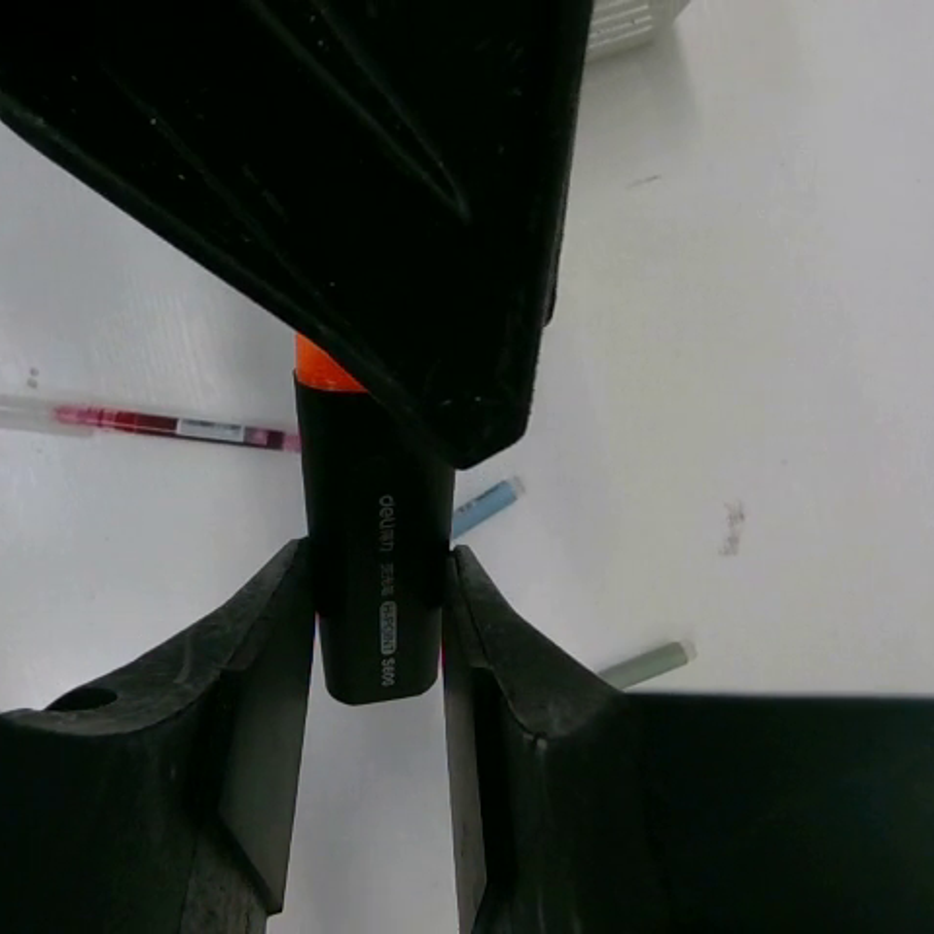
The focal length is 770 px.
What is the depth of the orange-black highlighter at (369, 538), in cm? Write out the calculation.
Real size ≈ 2.4 cm
Edges: (314, 544), (446, 532)
Size in pixels = sqrt((446 - 314)^2 + (544 - 532)^2) = 133 px
Distance from the camera = focal length * real size / size in pixels = 770 * 2.4 / 133 = 13.9 cm
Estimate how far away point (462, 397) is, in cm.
9.6
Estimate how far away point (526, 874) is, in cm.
5.6
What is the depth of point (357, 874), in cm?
37.0
